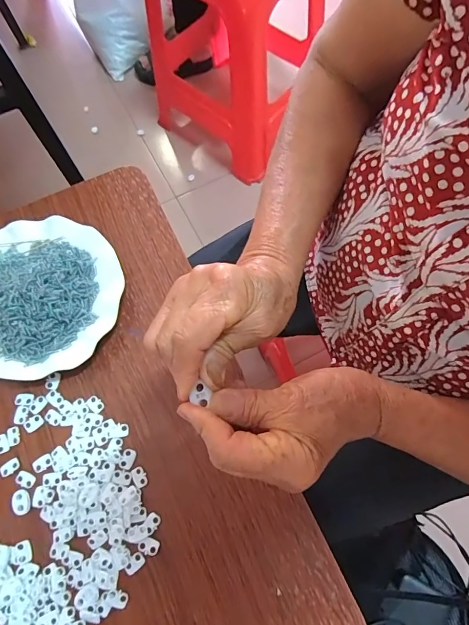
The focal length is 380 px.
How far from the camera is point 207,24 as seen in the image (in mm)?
1158

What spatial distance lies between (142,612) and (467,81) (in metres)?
0.446

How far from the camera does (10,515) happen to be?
0.362 meters

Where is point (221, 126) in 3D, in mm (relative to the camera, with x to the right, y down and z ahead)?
(-34, -513, 1090)

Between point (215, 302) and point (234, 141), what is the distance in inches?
39.02

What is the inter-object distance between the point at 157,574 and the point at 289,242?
1.029ft

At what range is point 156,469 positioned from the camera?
0.367m

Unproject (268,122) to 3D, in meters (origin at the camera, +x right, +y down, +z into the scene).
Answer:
(0.091, -0.494, 1.024)

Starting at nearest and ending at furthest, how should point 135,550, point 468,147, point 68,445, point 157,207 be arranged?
1. point 468,147
2. point 135,550
3. point 68,445
4. point 157,207

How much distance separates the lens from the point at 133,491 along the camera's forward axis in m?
0.360

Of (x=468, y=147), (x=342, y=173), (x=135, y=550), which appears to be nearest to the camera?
(x=468, y=147)

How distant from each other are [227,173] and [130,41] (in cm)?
59.6

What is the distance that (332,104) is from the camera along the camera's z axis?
0.974 feet

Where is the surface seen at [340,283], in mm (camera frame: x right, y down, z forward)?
(91, -24, 322)

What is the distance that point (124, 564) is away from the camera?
0.338 m

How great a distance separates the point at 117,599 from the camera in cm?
32.9

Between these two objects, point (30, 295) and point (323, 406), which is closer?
point (323, 406)

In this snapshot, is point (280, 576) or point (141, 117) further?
point (141, 117)

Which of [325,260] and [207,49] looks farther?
[207,49]

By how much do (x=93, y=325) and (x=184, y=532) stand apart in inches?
8.91

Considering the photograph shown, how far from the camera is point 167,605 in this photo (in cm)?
32.7

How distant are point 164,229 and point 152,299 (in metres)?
0.099

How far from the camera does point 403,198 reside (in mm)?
238
